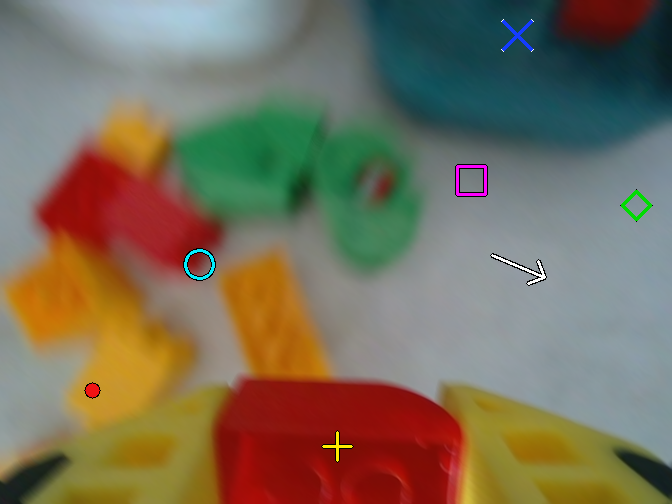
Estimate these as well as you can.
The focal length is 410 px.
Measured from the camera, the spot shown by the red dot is 6.6 inches away.
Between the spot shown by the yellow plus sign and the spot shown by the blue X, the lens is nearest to the spot shown by the yellow plus sign.
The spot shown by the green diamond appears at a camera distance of 7.8 inches.
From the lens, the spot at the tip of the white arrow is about 7.7 inches away.
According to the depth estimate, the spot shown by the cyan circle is 7.7 inches from the camera.
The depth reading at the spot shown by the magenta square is 8.1 inches.
